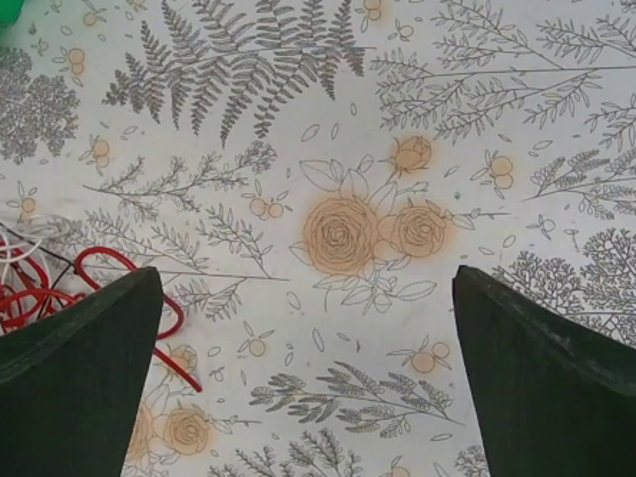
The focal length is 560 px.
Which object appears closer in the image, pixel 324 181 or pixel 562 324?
pixel 562 324

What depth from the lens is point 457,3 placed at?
0.283 meters

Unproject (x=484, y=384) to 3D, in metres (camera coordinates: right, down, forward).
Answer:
(0.037, 0.032, 0.125)

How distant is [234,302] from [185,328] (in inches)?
1.31

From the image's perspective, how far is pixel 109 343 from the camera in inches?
4.40

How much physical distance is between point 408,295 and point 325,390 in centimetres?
6.7

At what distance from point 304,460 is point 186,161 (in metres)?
0.177

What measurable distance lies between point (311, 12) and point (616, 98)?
0.161 m

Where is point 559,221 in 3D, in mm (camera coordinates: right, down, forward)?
(118, -9, 275)

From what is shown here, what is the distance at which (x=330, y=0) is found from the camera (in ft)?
0.977

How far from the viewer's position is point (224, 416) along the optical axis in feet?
1.040

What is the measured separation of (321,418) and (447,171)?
146 mm

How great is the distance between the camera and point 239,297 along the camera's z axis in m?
0.313

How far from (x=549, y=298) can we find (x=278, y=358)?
0.143m

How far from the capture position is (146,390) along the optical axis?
0.327 meters

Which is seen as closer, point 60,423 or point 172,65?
point 60,423

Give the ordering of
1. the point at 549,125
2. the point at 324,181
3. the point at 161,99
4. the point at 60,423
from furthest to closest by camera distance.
the point at 161,99
the point at 324,181
the point at 549,125
the point at 60,423

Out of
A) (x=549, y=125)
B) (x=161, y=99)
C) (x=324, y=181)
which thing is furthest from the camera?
(x=161, y=99)

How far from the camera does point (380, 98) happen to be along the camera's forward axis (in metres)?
0.293

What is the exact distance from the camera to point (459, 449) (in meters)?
0.289

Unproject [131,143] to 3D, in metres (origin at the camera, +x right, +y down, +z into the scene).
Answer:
(-0.110, -0.056, 0.326)

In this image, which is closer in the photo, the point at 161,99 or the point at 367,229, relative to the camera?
the point at 367,229

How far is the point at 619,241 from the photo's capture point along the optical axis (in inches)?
10.60
